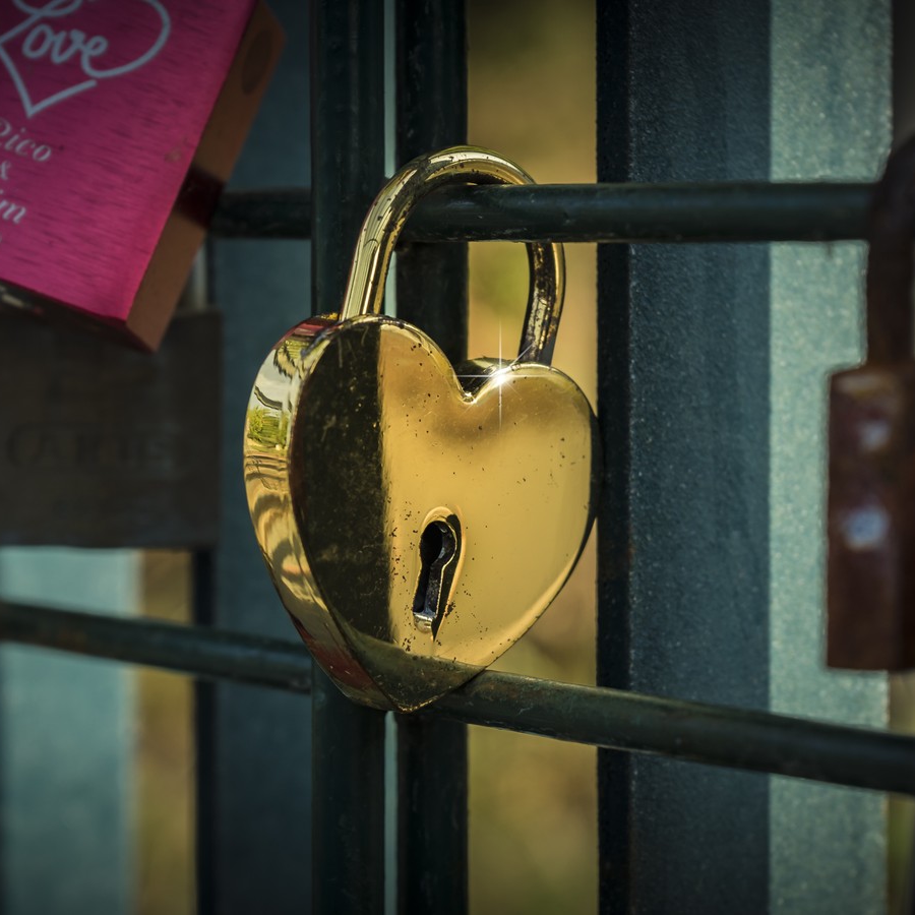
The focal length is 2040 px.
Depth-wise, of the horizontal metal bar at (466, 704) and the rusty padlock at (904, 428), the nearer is the rusty padlock.
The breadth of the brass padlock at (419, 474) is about 4.4cm.
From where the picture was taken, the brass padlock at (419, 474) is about 25.3cm away.
